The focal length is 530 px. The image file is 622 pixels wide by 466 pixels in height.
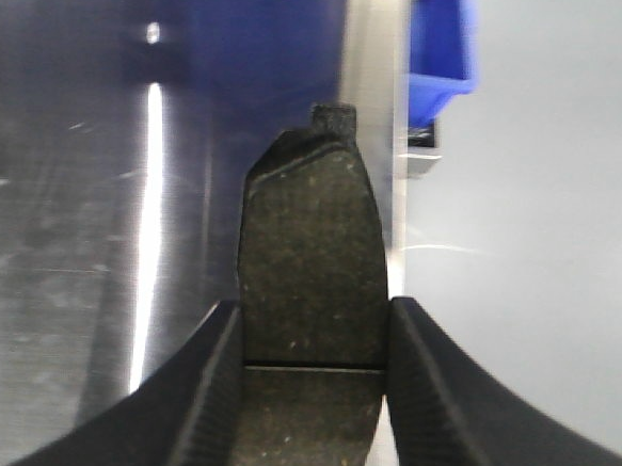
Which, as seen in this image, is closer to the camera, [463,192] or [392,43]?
[392,43]

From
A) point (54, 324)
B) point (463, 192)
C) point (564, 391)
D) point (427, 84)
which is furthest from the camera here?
point (463, 192)

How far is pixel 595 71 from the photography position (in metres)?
1.357

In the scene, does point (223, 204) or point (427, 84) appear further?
point (427, 84)

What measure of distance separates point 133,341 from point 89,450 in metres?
0.278

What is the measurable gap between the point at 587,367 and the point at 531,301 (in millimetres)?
163

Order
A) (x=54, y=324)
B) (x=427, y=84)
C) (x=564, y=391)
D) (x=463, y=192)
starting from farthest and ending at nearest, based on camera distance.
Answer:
(x=463, y=192) > (x=564, y=391) > (x=427, y=84) > (x=54, y=324)

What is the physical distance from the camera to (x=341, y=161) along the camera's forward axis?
0.117 meters

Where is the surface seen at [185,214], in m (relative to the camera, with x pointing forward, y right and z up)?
(0.354, -0.085, 0.012)

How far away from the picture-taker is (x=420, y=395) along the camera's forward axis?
9.0 cm

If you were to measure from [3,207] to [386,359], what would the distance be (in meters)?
0.325

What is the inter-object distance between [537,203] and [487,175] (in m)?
0.126

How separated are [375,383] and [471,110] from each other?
1248mm

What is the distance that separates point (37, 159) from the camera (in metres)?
0.362

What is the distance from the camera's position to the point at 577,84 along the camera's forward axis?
4.405 ft

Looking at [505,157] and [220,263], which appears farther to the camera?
[505,157]

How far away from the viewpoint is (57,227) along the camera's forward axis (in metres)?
0.350

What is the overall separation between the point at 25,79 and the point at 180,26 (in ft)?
0.390

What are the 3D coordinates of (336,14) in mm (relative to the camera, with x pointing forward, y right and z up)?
(405, 20, 171)

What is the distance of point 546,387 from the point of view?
1069 millimetres

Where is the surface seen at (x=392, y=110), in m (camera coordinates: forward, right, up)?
(0.378, 0.059, 0.089)

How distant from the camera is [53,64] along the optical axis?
1.263 ft

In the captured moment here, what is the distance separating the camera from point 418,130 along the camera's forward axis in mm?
1087
